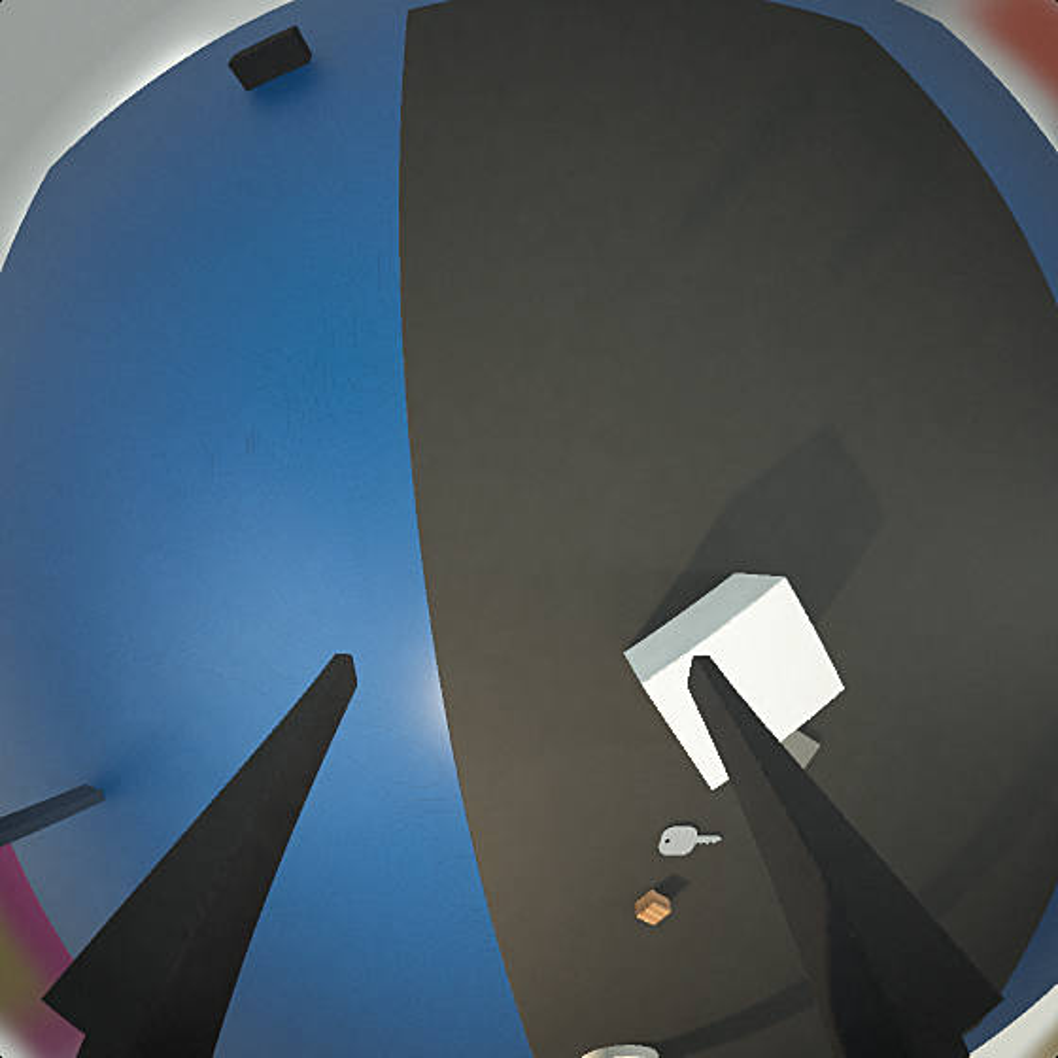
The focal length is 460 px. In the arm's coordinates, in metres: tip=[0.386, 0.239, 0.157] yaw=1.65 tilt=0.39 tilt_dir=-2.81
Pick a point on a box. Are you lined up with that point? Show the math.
Box: at (749, 652)
Spot straight below the gripper: (548, 610)
Error right in the picture: about 0.107 m
Error up in the picture: about -0.015 m
Picture right, in the arm's axes = (cos(yaw), sin(yaw)) = (cos(1.65), sin(1.65)) = (-0.079, 0.997)
Picture up, in the arm's axes = (-sin(yaw), cos(yaw)) = (-0.997, -0.079)
Move = error right * picture right + error up * picture up = 0.107 * (-0.079, 0.997) + (-0.015) * (-0.997, -0.079) = (0.007, 0.108) m
Goal = tip + move = (0.386, 0.239) + (0.007, 0.108) = (0.393, 0.347) m
Length of the move = sqrt(0.007^2 + 0.108^2) = 0.108 m
Lined up (within 0.02 m)? 0.108 >= 0.02, so no
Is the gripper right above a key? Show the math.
Key: at (682, 839)
Spot straight below the gripper: (548, 610)
Error right in the picture: about 0.103 m
Error up in the picture: about -0.179 m
Picture right, in the arm's axes = (cos(yaw), sin(yaw)) = (cos(1.65), sin(1.65)) = (-0.079, 0.997)
Picture up, in the arm's axes = (-sin(yaw), cos(yaw)) = (-0.997, -0.079)
Move = error right * picture right + error up * picture up = 0.103 * (-0.079, 0.997) + (-0.179) * (-0.997, -0.079) = (0.170, 0.117) m
Goal = tip + move = (0.386, 0.239) + (0.170, 0.117) = (0.556, 0.356) m
Length of the move = sqrt(0.170^2 + 0.117^2) = 0.206 m
Lined up (within 0.02 m)? 0.206 >= 0.02, so no
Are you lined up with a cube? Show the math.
Cube: at (652, 907)
Spot straight below the gripper: (548, 610)
Error right in the picture: about 0.084 m
Error up in the picture: about -0.235 m
Picture right, in the arm's axes = (cos(yaw), sin(yaw)) = (cos(1.65), sin(1.65)) = (-0.079, 0.997)
Picture up, in the arm's axes = (-sin(yaw), cos(yaw)) = (-0.997, -0.079)
Move = error right * picture right + error up * picture up = 0.084 * (-0.079, 0.997) + (-0.235) * (-0.997, -0.079) = (0.228, 0.102) m
Goal = tip + move = (0.386, 0.239) + (0.228, 0.102) = (0.614, 0.341) m
Length of the move = sqrt(0.228^2 + 0.102^2) = 0.250 m
Lined up (within 0.02 m)? 0.250 >= 0.02, so no
